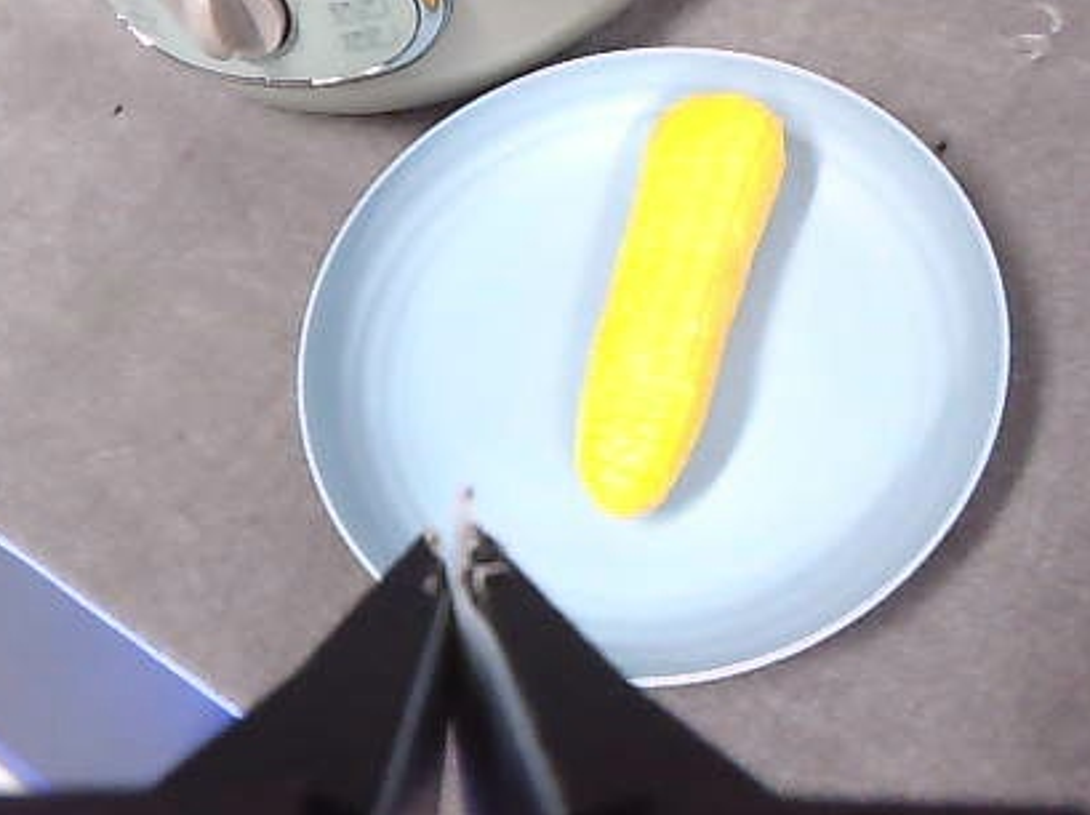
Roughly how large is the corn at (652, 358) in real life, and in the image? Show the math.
Real span ≈ 12.8 cm
Opposite edges: (605, 507), (736, 94)
Apparent span = √((736 - 605)² + (507 - 94)²) = 433 px
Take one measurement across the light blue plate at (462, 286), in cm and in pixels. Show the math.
Real span ≈ 19.8 cm
Opposite edges: (348, 223), (977, 479)
Apparent span = √((977 - 348)² + (479 - 223)²) = 679 px
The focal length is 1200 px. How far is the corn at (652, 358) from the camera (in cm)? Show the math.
Distance from the camera = focal length · real span / apparent span = 1200 · 12.8 / 433 = 35.5 cm
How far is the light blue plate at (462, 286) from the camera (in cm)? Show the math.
Distance from the camera = focal length · real span / apparent span = 1200 · 19.8 / 679 = 35.0 cm
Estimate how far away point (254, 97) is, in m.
0.430
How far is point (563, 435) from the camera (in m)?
0.352
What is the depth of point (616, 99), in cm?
39.0
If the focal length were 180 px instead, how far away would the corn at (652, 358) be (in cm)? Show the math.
Distance from the camera = focal length · real span / apparent span = 180 · 12.8 / 433 = 5.3 cm
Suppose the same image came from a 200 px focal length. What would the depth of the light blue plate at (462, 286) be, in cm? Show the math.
Distance from the camera = focal length · real span / apparent span = 200 · 19.8 / 679 = 5.8 cm
